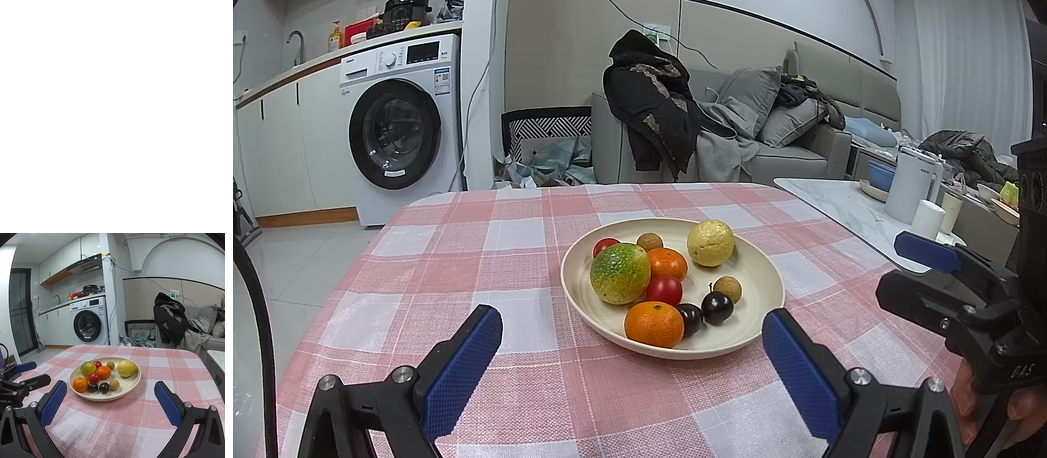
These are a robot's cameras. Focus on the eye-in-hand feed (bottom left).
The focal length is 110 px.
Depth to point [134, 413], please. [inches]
approx. 6.8 inches
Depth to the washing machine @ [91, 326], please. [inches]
approx. 64.1 inches
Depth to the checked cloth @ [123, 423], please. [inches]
approx. 6.1 inches
